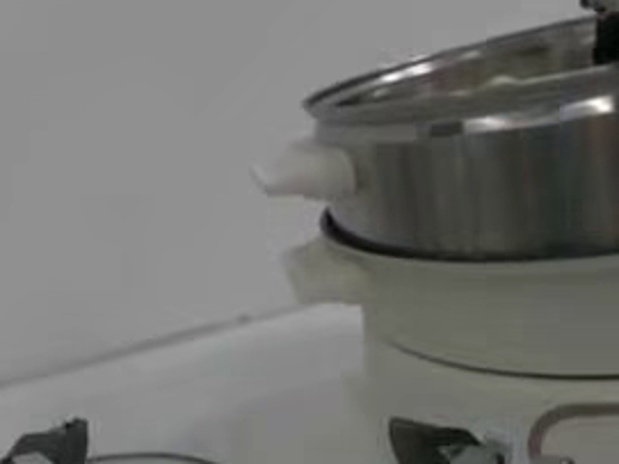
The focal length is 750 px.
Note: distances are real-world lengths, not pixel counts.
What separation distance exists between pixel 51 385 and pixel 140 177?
21.3 centimetres

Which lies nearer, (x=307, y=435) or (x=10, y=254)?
(x=307, y=435)

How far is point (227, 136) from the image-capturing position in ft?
2.305

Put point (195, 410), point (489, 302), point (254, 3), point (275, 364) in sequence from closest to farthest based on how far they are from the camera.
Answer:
1. point (489, 302)
2. point (195, 410)
3. point (275, 364)
4. point (254, 3)

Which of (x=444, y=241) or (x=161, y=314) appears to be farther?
(x=161, y=314)

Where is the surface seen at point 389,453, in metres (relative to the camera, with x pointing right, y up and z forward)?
(0.048, -0.138, 0.475)

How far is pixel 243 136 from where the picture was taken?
0.705 metres

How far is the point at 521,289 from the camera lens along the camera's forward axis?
0.330 m

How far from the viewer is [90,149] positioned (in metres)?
0.680

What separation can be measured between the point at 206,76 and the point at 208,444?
0.336 m

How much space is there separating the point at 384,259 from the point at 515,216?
2.77 inches

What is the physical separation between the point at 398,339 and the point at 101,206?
39.4 cm

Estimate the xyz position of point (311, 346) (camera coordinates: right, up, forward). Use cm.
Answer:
(0.0, -10.0, 66.0)

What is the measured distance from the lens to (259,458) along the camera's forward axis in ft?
1.632

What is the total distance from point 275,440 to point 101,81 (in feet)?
1.180

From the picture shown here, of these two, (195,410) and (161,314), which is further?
(161,314)

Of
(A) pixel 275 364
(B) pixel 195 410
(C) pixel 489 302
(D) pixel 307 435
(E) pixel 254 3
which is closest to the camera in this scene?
(C) pixel 489 302

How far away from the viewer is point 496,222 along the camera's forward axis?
0.326 m

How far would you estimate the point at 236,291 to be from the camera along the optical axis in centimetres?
73.7

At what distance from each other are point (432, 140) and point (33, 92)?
1.492 ft

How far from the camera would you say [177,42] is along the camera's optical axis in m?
0.676

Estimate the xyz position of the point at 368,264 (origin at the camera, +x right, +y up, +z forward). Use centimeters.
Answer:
(2.8, -1.6, 38.4)

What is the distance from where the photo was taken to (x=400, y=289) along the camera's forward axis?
0.371 meters
